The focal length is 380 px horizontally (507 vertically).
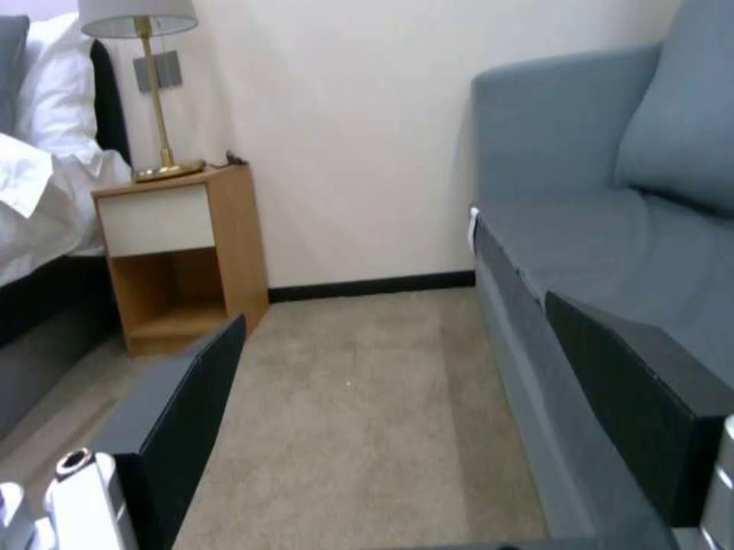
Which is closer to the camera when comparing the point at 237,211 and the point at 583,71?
the point at 583,71

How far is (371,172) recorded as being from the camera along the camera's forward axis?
4.547 ft

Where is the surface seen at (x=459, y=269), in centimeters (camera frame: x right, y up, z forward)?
(35.2, 0.7, 143.3)

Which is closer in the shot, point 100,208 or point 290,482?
point 290,482

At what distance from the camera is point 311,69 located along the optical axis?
52.29 inches

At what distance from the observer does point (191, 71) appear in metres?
1.375

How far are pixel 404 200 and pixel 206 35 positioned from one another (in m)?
0.842

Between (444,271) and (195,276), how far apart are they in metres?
0.977

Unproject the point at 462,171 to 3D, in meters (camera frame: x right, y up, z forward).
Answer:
(0.346, 0.270, 1.349)

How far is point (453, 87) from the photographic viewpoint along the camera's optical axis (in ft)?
4.230

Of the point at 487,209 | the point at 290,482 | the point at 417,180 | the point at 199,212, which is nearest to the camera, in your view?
the point at 290,482

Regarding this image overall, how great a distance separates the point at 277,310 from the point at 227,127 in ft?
1.803

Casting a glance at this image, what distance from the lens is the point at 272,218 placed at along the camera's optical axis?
1466 millimetres

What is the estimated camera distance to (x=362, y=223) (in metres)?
1.432

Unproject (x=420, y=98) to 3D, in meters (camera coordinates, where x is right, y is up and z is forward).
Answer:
(0.190, 0.452, 1.310)

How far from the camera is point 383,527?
653 millimetres

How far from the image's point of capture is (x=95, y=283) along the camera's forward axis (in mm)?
1242

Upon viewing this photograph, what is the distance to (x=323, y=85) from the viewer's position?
1336 mm

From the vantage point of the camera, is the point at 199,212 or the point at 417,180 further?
the point at 417,180

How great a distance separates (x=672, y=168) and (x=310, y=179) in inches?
42.21

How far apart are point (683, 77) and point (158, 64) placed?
1.600 m

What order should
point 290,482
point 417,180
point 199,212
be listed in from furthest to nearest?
point 417,180
point 199,212
point 290,482

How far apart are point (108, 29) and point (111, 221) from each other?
0.428 meters
